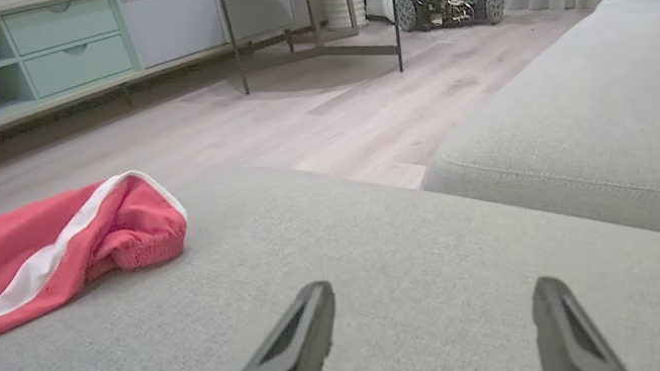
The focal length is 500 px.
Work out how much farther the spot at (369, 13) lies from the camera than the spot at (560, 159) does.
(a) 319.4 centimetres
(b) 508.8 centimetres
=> a
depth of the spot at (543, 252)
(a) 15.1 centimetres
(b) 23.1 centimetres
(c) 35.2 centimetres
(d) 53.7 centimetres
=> c
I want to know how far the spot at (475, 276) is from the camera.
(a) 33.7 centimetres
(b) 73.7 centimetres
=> a
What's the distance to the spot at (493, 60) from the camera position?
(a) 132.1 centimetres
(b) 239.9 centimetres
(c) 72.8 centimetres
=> b
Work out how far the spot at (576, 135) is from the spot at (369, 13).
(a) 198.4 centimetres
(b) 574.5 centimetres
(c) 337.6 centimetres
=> c
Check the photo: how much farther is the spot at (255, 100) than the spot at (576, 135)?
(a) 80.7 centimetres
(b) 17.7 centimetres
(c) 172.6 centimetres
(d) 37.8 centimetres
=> c
